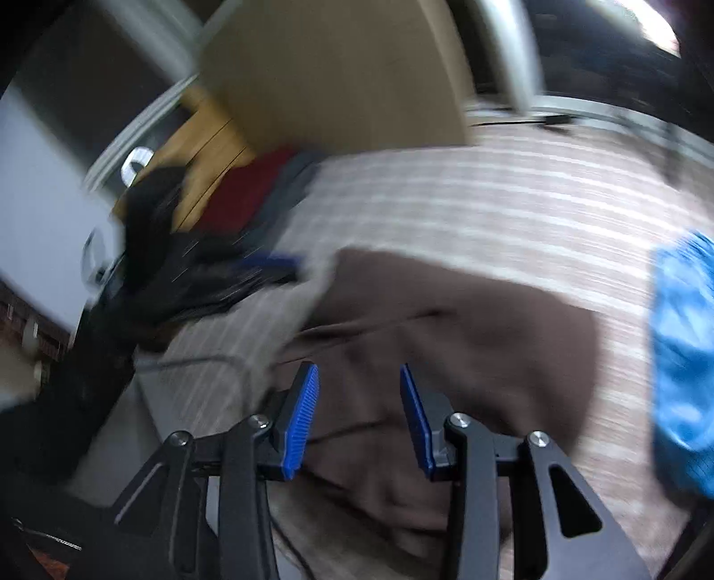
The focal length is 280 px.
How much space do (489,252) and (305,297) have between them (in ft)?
0.78

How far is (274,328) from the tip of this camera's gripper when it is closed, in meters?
0.26

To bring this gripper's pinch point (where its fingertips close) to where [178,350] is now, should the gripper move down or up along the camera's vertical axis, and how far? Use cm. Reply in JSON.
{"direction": "down", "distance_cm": 7.1}

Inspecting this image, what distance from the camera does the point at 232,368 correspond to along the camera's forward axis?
363mm

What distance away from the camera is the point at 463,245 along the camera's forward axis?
30.4 centimetres

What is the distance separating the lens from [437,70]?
26.5cm

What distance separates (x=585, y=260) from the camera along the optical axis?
0.22 metres

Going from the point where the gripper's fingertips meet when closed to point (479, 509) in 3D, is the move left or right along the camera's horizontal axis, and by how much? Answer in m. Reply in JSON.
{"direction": "right", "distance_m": 0.027}

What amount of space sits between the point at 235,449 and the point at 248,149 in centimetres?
71.7

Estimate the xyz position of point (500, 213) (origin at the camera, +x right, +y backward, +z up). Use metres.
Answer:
(0.179, -0.301, 0.105)

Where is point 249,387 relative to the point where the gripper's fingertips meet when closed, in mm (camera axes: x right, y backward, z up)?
(-145, -203, -83)

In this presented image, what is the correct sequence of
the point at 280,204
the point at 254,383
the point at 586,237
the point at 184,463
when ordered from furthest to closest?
the point at 280,204
the point at 254,383
the point at 586,237
the point at 184,463

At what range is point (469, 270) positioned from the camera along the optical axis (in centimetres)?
28.2

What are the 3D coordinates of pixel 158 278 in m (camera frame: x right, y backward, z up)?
(-0.140, -0.157, 0.013)

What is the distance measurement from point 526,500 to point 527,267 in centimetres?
25.6

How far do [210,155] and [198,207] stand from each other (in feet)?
0.48

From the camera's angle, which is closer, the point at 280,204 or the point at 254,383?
the point at 254,383

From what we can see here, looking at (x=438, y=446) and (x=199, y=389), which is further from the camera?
(x=199, y=389)

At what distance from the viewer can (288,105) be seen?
0.42 metres

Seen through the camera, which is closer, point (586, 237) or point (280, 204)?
point (586, 237)

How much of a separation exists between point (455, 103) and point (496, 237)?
0.673 feet

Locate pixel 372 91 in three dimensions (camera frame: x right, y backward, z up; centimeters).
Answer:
(2.3, -33.7, 31.6)

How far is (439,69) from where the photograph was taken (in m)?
0.26

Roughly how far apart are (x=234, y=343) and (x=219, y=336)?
0.159 ft

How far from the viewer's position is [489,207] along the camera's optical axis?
31.4 centimetres

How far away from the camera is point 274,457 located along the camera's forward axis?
0.07 meters

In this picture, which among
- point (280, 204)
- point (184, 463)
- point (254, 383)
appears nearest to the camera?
point (184, 463)
